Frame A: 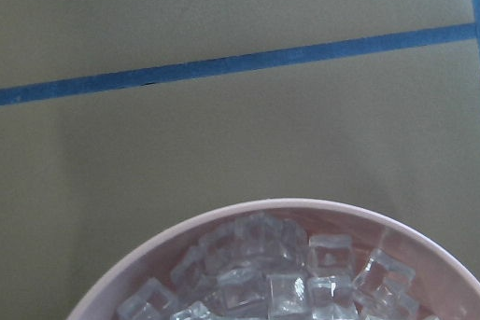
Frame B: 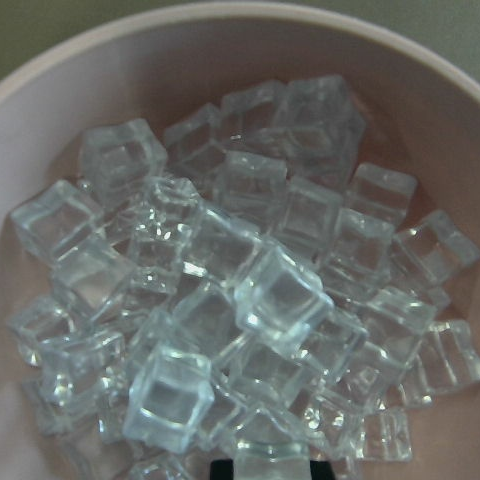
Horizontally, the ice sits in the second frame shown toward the left.
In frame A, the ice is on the right.
